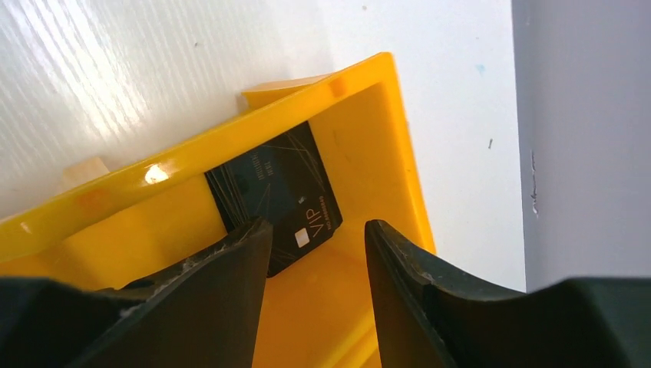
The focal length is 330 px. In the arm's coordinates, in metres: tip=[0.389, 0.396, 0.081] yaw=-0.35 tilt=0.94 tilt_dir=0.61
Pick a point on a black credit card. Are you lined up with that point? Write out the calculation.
Black credit card: at (276, 192)
Going straight down, the gripper lands at: (260, 202)
Gap right in the picture ≈ 0.011 m
Gap up in the picture ≈ 0.004 m
Picture right, in the arm's axes = (cos(yaw), sin(yaw)) = (cos(-0.35), sin(-0.35)) = (0.939, -0.343)
Picture up, in the arm's axes = (-sin(yaw), cos(yaw)) = (0.343, 0.939)
Move = gap right × picture right + gap up × picture up = 0.011 × (0.939, -0.343) + 0.004 × (0.343, 0.939) = (0.012, 0.000) m
New position = tip + move = (0.389, 0.396) + (0.012, 0.000) = (0.401, 0.396) m
Distance to move = √(0.012² + 0.000²) = 0.012 m
Lined up (within 0.02 m)? 0.012 < 0.02, so yes
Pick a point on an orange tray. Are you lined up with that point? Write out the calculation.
Orange tray: at (368, 153)
Going straight down, the gripper lands at: (260, 202)
Gap right in the picture ≈ 0.038 m
Gap up in the picture ≈ 0.029 m
Picture right, in the arm's axes = (cos(yaw), sin(yaw)) = (cos(-0.35), sin(-0.35)) = (0.939, -0.343)
Picture up, in the arm's axes = (-sin(yaw), cos(yaw)) = (0.343, 0.939)
Move = gap right × picture right + gap up × picture up = 0.038 × (0.939, -0.343) + 0.029 × (0.343, 0.939) = (0.046, 0.014) m
New position = tip + move = (0.389, 0.396) + (0.046, 0.014) = (0.435, 0.410) m
Distance to move = √(0.046² + 0.014²) = 0.048 m
Lined up (within 0.02 m)? 0.048 ≥ 0.02, so no
